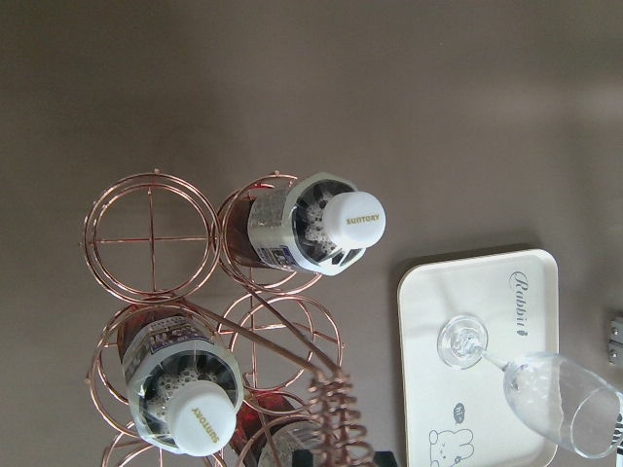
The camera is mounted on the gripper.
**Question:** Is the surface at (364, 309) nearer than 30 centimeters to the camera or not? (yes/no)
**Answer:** No.

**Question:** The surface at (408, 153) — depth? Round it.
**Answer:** About 52 centimeters.

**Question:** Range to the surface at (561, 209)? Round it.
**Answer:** About 58 centimeters.

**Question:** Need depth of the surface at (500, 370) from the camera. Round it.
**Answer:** About 58 centimeters.

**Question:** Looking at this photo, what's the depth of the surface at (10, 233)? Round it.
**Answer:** About 42 centimeters.

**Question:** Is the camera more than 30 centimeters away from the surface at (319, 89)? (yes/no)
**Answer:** Yes.

